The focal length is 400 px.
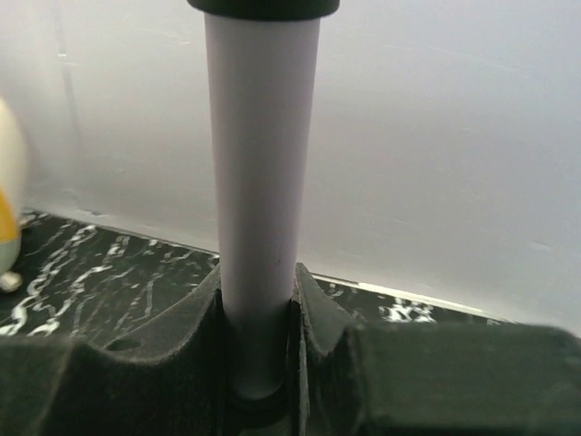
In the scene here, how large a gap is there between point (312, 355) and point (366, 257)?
50.4 cm

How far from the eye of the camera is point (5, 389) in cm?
3.0

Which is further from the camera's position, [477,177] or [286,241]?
[477,177]

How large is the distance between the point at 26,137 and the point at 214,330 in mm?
618

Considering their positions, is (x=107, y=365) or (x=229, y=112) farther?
(x=229, y=112)

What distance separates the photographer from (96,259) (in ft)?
1.819

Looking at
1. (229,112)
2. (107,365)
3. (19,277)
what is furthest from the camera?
(19,277)

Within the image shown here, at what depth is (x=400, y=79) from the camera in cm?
42.3

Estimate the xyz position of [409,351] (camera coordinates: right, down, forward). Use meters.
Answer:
(0.010, 0.011, 0.033)

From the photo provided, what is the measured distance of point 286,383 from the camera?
0.121m

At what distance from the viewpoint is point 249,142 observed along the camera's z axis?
76mm

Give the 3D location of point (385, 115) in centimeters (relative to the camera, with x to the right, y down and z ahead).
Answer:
(10.5, -11.4, 44.7)

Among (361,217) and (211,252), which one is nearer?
(361,217)

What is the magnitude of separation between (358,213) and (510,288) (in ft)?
0.750

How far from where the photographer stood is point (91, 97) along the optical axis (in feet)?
1.692

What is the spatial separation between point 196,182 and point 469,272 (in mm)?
389

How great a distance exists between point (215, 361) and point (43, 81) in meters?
0.559

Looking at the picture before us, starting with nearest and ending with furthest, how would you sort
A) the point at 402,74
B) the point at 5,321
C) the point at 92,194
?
the point at 402,74 → the point at 5,321 → the point at 92,194

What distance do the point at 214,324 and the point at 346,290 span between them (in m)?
0.468

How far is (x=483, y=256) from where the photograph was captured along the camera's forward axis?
1.701ft

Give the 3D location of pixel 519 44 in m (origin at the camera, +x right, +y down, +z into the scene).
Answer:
(0.218, -0.164, 0.382)

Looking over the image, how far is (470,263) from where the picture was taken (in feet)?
1.731

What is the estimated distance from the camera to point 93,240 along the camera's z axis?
58.5cm
